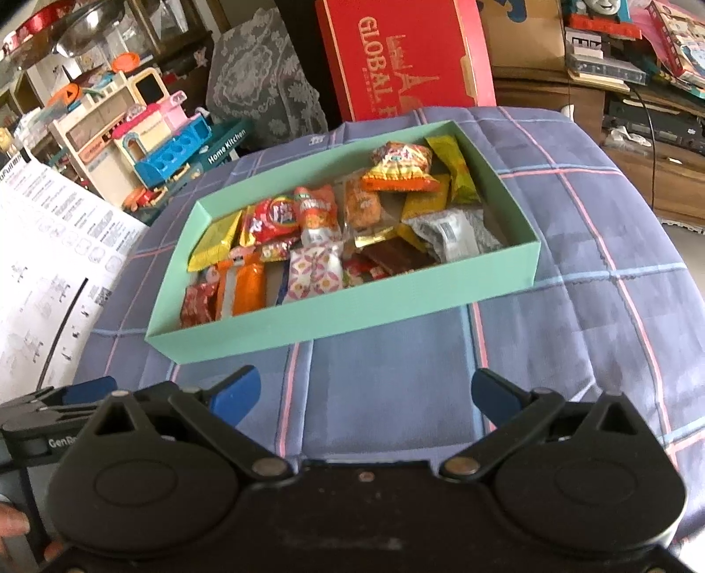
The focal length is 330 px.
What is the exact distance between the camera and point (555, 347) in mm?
226

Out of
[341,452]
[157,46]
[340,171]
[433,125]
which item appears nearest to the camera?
[341,452]

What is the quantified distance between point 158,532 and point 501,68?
856 mm

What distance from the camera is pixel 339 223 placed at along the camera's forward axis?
380 millimetres

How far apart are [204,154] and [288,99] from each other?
324mm

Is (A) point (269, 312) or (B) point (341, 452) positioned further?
(A) point (269, 312)

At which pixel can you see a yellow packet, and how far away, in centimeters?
(216, 240), 38.1 centimeters

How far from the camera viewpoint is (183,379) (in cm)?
30.9

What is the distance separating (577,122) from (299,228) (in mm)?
708

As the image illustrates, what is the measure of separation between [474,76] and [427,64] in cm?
9.9

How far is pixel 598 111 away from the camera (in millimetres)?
540

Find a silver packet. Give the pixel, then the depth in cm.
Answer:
[454, 234], 27.3 cm

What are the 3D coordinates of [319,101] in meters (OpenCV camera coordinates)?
(-0.139, -0.586, 0.883)

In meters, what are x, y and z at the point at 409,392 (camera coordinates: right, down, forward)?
(0.035, 0.078, 0.244)

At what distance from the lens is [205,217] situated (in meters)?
0.440

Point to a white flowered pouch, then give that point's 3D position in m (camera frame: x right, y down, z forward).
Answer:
(315, 271), at (-0.046, -0.019, 0.307)

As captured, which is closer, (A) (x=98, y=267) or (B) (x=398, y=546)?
(B) (x=398, y=546)

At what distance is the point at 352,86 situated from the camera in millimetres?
605

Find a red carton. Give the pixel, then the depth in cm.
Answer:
[406,57], 54.4 cm

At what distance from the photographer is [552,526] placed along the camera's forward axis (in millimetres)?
35

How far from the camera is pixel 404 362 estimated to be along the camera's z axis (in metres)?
0.260
